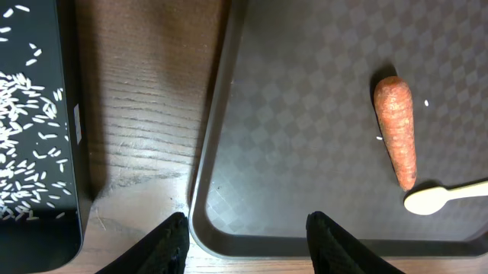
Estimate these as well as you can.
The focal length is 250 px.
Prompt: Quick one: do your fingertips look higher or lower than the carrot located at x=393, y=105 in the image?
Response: lower

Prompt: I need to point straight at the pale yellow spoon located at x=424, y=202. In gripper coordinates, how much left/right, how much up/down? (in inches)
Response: right by 7.7 / down by 4.3

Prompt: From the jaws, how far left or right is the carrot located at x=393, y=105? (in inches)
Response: right by 4.6

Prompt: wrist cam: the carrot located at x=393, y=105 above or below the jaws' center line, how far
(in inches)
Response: up by 0.4

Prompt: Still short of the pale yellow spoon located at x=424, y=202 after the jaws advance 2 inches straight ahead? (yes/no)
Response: yes

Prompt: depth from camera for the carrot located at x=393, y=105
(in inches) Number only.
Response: 7.5

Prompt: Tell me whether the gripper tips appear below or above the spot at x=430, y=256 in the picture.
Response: above

